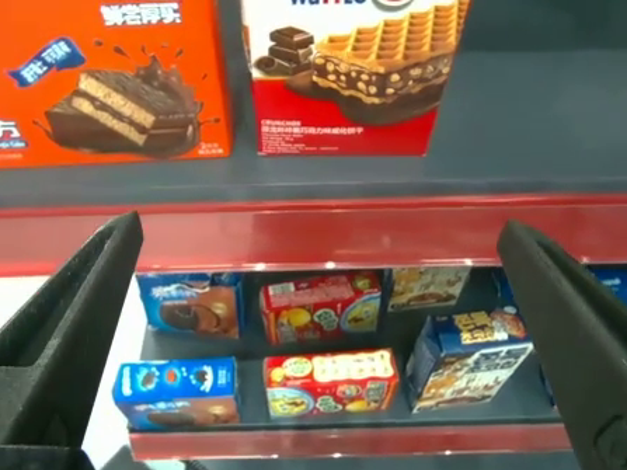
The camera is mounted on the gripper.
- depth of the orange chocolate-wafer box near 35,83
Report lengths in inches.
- 8.5 inches.
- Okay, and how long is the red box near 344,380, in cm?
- 14.3 centimetres.
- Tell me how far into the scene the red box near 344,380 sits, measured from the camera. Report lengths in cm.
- 49.2 centimetres.
